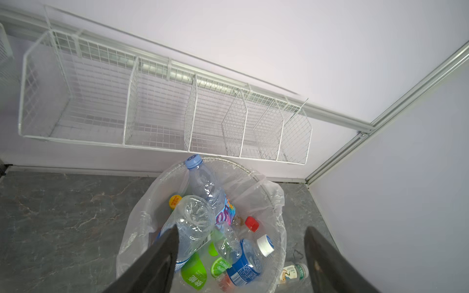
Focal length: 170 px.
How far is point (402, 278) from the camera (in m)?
0.597
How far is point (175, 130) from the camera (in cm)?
50.2
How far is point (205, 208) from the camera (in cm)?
26.6
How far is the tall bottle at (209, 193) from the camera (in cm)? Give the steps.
True span ≈ 15.8 cm
Edge pixels: (187, 159), (230, 224)
Span in the image = √((230 - 187)² + (224 - 159)²) = 78 px
Distance from the camera = focal length × true span / span in the image = 170 × 15.8 / 78 = 34.4 cm
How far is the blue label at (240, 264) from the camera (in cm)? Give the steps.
True span ≈ 5.6 cm
Edge pixels: (228, 274), (253, 255)
Span in the image = √((253 - 228)² + (274 - 255)²) = 31 px
Distance from the camera = focal length × true span / span in the image = 170 × 5.6 / 31 = 30.7 cm
